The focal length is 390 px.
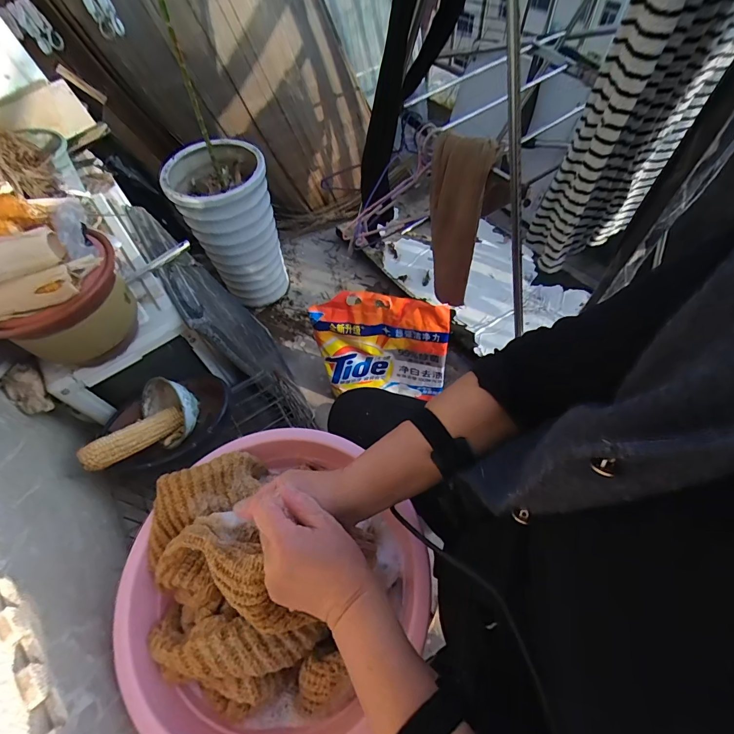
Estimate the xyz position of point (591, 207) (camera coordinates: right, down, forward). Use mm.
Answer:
(373, -265, 645)

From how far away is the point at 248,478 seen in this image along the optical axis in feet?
1.684

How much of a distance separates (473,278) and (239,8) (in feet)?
3.308

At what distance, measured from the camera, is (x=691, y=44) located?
1.569 ft

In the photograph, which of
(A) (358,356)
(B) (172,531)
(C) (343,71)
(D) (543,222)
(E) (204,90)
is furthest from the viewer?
(C) (343,71)

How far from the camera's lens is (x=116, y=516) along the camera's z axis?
643mm

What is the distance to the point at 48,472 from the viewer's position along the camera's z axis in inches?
22.67

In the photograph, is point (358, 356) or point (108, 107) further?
point (108, 107)

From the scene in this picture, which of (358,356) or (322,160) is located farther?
(322,160)

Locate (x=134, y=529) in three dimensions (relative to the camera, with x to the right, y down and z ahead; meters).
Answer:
(-0.388, 0.271, 0.648)

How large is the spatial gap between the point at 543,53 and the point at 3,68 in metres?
1.183

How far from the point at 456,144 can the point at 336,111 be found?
0.840m

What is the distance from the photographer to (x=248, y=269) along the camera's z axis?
1233 mm

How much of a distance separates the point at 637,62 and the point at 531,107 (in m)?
0.822

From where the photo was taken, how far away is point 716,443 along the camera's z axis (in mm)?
161

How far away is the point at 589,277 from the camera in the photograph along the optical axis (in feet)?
4.304

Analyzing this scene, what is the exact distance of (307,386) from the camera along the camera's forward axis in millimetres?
1198

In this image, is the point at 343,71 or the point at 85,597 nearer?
the point at 85,597

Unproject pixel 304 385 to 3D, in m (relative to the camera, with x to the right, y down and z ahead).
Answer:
(-0.194, 0.057, 1.199)

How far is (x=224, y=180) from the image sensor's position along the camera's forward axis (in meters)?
1.099

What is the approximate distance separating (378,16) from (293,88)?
612mm

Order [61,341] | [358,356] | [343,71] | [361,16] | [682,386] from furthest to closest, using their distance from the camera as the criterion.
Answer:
1. [361,16]
2. [343,71]
3. [358,356]
4. [61,341]
5. [682,386]

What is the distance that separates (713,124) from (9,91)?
3.843ft
